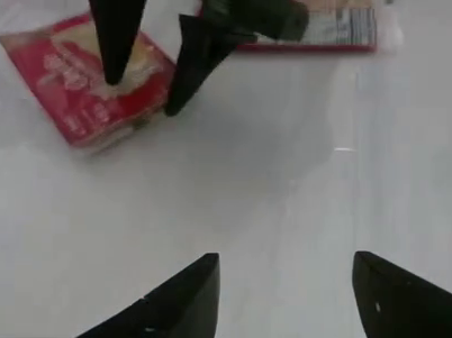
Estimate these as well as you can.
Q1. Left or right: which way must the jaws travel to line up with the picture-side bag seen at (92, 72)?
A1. left

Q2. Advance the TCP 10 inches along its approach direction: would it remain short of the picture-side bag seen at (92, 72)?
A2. no

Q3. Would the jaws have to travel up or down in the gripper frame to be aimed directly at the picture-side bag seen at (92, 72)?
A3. up

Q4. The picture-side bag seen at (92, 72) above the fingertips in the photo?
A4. yes

